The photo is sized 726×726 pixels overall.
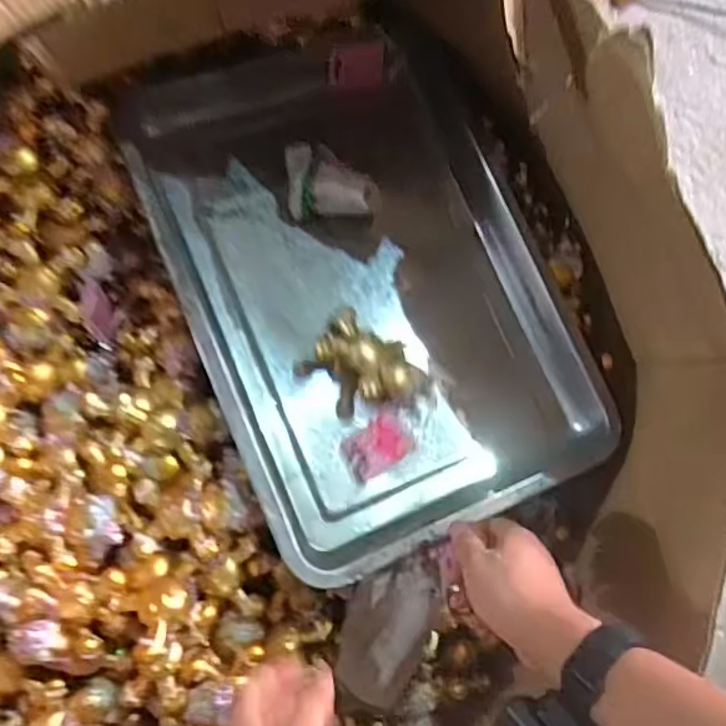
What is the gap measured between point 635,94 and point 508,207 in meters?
0.23

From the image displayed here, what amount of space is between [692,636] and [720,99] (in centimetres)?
105.3

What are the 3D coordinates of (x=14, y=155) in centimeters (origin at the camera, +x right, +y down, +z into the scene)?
(-33.6, -20.0, 67.6)

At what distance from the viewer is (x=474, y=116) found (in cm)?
76.0

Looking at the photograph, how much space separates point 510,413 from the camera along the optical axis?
28.88 inches

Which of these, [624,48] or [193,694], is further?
[193,694]

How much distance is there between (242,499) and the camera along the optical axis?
60.5 centimetres

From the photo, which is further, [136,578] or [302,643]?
[302,643]

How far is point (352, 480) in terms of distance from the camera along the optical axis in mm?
645

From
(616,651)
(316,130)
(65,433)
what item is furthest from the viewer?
(316,130)

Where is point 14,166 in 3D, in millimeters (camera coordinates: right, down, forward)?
(-334, -188, 671)

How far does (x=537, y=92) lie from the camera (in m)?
0.67

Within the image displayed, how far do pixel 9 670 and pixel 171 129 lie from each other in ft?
1.70

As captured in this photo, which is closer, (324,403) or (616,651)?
(616,651)

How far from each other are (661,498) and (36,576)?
0.53m

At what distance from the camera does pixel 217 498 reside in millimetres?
610

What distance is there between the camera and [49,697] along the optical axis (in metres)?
0.61

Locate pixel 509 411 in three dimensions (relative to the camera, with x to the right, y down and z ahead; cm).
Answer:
(15.4, 5.0, 73.4)

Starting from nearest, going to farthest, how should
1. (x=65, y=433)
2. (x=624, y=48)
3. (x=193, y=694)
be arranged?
(x=624, y=48) < (x=193, y=694) < (x=65, y=433)

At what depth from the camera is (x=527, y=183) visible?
79.3 centimetres

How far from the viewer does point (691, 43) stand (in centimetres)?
120.4

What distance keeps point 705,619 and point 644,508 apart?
0.511 ft

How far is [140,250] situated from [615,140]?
46.8 centimetres
